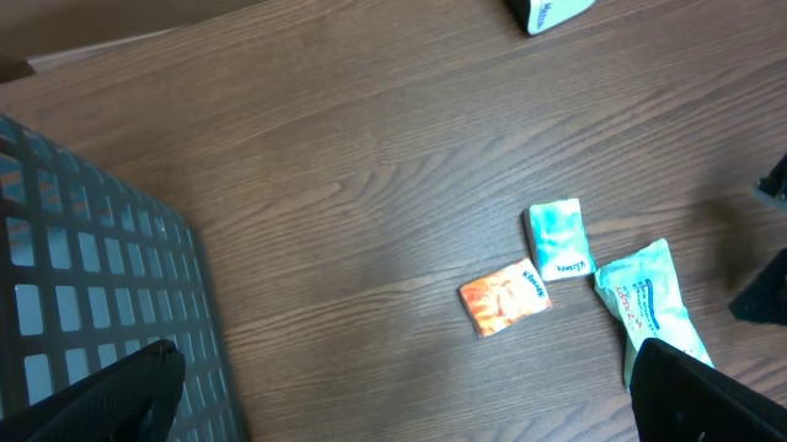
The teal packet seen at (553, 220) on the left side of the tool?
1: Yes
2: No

2

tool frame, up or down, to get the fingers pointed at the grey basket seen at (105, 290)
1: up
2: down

2

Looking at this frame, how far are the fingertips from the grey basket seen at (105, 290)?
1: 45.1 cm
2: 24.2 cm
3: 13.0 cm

2

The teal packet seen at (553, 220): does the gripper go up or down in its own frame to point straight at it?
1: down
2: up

1

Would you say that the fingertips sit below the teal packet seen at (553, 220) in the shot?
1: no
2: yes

2

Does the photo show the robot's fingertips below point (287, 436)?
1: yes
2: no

2

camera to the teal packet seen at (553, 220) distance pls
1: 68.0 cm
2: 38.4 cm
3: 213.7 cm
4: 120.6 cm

2

